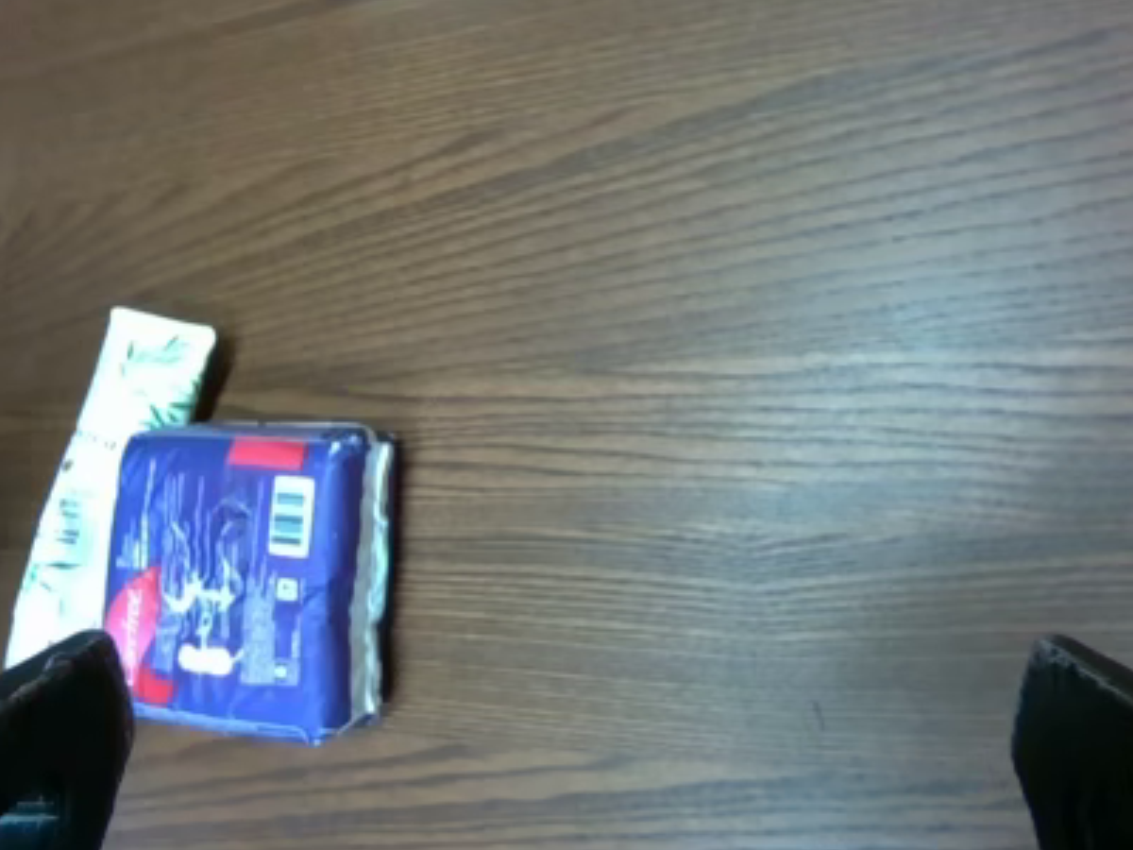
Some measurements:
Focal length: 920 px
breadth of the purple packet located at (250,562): 0.132 metres
